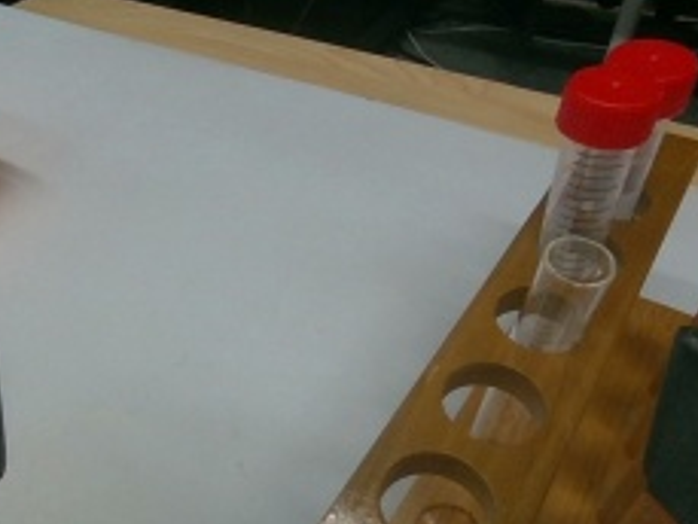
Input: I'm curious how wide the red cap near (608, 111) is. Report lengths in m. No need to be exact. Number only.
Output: 0.02
